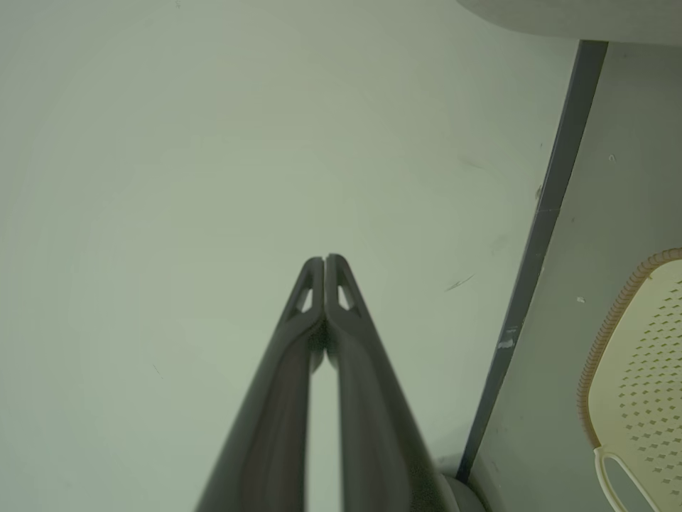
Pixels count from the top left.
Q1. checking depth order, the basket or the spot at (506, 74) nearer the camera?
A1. the basket

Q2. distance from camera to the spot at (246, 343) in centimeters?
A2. about 70 cm

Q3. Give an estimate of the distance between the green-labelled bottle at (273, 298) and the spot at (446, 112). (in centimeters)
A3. There isn't a green-labelled bottle in this view.

